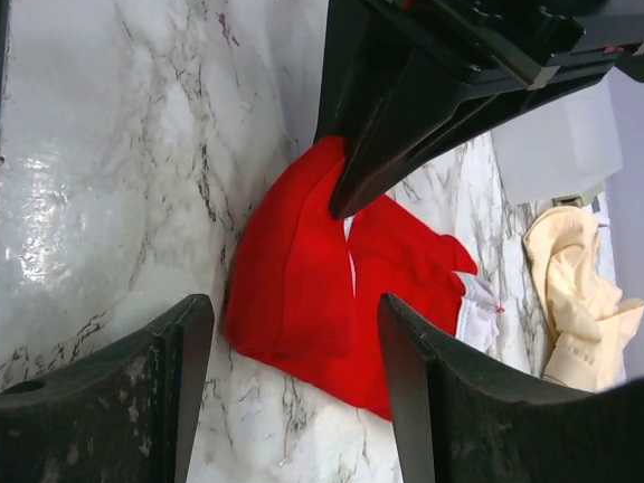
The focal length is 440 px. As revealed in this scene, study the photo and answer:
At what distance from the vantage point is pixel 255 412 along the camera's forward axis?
17.3 cm

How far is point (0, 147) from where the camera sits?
0.405 ft

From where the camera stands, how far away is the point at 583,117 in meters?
0.360

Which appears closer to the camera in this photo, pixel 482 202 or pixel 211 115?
pixel 211 115

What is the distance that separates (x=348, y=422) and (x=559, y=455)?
176mm

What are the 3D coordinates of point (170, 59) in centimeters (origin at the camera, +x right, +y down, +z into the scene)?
(-5.8, -6.9, 16.6)

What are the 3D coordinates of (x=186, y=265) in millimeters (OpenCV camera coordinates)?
(-50, 9, 160)

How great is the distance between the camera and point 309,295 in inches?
6.32

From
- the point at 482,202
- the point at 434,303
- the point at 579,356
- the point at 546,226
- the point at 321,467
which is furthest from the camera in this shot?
the point at 546,226

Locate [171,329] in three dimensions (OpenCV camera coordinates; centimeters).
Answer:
(-3.7, 2.2, 10.7)

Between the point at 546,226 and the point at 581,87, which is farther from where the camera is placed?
the point at 546,226

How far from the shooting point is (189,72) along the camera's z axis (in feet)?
0.561

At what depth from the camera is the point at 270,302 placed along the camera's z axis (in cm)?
15.5

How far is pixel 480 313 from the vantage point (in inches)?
9.26

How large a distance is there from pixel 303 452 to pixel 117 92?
161mm

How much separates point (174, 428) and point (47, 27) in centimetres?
12.9

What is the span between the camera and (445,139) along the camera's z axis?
0.177 m

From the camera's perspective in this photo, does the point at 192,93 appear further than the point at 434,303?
No

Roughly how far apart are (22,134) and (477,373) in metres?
0.139

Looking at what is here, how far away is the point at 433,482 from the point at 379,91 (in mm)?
130

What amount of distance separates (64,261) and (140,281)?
0.080 ft

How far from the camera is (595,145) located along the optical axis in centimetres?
38.0

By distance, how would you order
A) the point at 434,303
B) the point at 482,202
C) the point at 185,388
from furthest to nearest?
the point at 482,202 > the point at 434,303 > the point at 185,388
